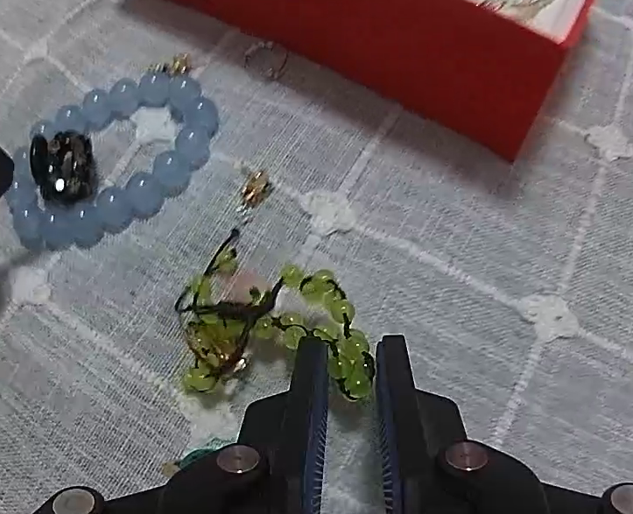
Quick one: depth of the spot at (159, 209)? 16.4 cm
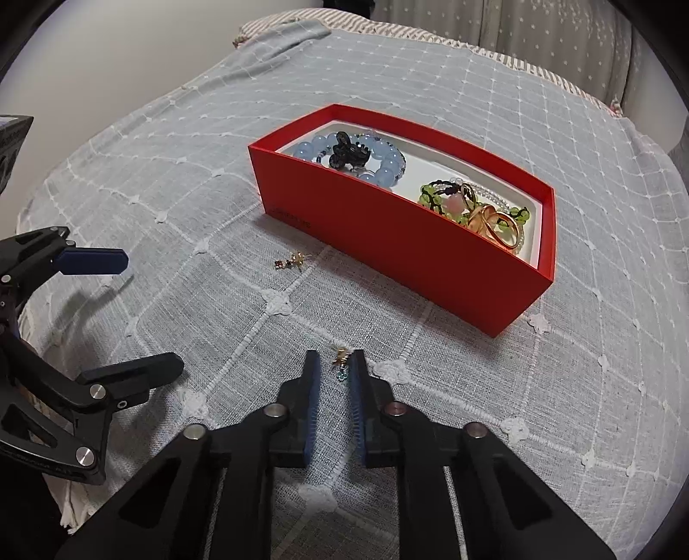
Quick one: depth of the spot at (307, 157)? 15.7 cm
